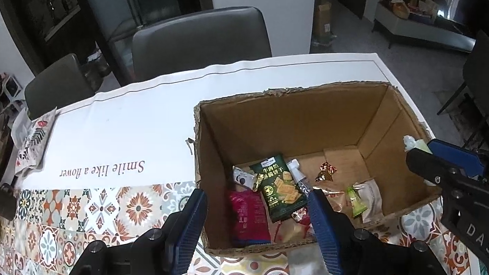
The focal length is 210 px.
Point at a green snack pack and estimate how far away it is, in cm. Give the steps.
Location: (282, 195)
Endpoints: (267, 158), (291, 215)
Apparent size = √((291 − 267)² + (215 − 158)²) = 62 px
Actual size ≈ 8.7 cm
Distance from the camera = focal length × actual size ÷ apparent size = 210 × 8.7 ÷ 62 = 29.5 cm
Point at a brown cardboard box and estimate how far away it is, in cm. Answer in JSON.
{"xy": [322, 8], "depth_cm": 110.2}
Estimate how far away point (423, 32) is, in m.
1.543
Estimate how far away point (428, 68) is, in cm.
160.0
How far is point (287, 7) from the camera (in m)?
1.073
